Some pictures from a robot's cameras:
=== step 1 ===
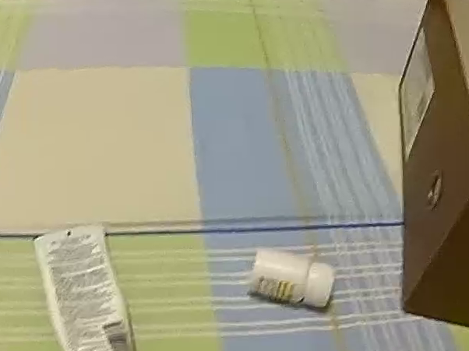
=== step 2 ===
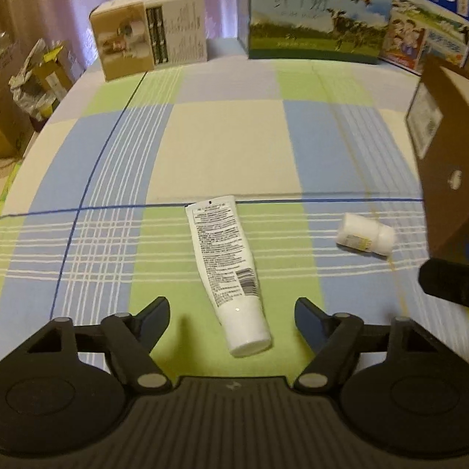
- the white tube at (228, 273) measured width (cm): 3.8
